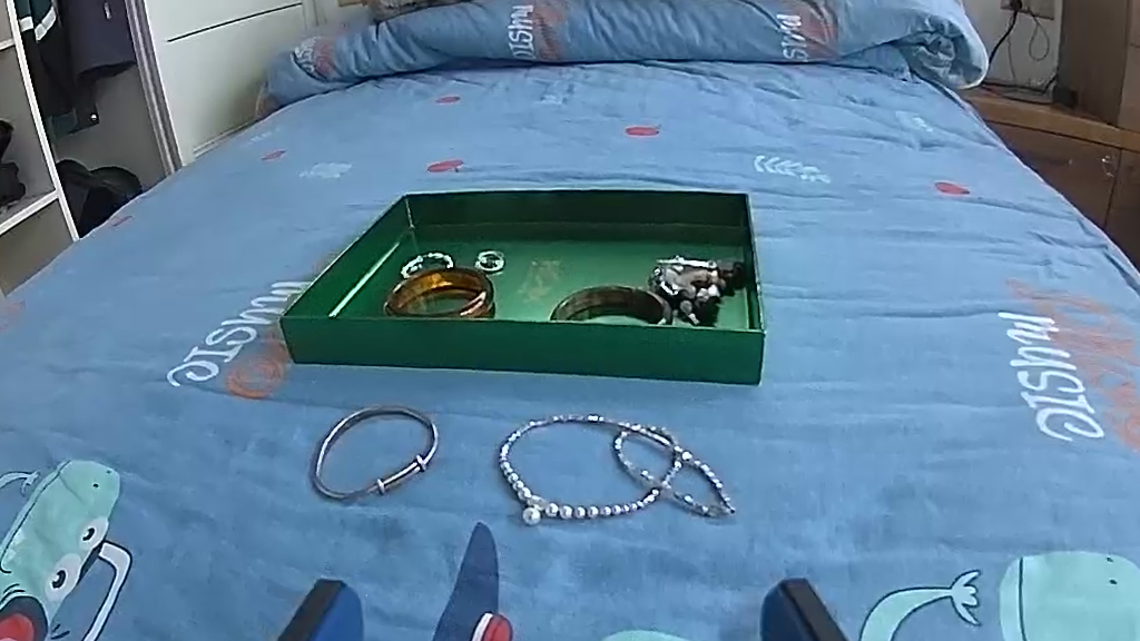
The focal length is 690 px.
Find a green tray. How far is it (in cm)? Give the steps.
Pixel: (562, 244)
Edge pixels: (328, 269), (757, 289)
Size in the image = sqrt((757 - 328)^2 + (289 - 269)^2) = 429 px
Actual size: about 31.2 cm
Depth = focal length * actual size / size in the image = 690 * 31.2 / 429 = 50.2 cm
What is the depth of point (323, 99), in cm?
132.2
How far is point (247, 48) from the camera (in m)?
1.59
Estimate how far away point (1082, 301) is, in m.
0.42
